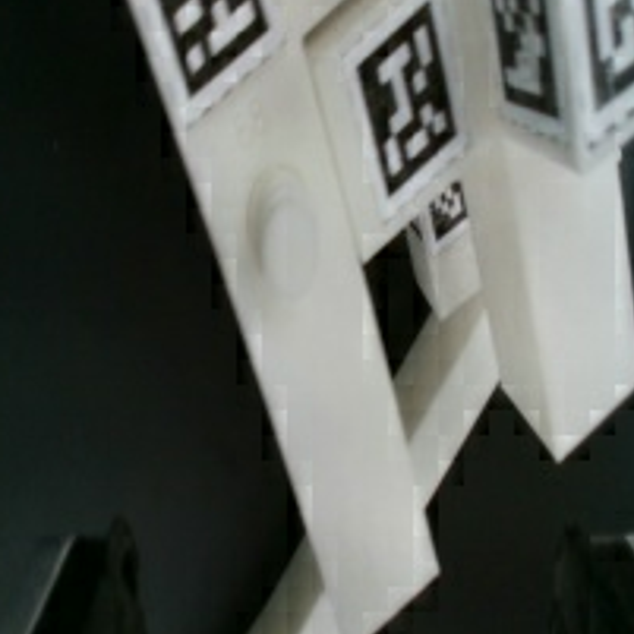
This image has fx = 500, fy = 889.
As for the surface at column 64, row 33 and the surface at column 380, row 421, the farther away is the surface at column 64, row 33.
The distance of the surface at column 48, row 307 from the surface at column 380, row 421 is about 15 centimeters.
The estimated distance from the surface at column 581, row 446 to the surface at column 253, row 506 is 18 centimeters.
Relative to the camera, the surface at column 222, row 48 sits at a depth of 11 centimeters.
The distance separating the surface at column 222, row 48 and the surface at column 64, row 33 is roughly 12 centimeters.
